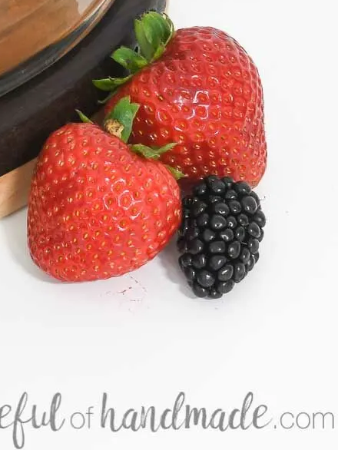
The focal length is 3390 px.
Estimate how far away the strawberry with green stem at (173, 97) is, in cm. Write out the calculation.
Opposite edges: (189, 27), (189, 181)
Real span ≈ 4.0 cm
Span in pixels = 181 − 27 = 154 px
Depth = focal length × real span / span in pixels = 3390 × 4.0 / 154 = 88.1 cm
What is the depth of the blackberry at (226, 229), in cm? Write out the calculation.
Opposite edges: (217, 177), (217, 298)
Real span ≈ 3.1 cm
Span in pixels = 298 − 177 = 121 px
Depth = focal length × real span / span in pixels = 3390 × 3.1 / 121 = 86.9 cm
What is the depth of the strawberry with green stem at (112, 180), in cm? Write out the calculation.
Opposite edges: (118, 99), (117, 277)
Real span ≈ 4.5 cm
Span in pixels = √((118 − 117)² + (277 − 99)²) = 178 px
Depth = focal length × real span / span in pixels = 3390 × 4.5 / 178 = 85.7 cm
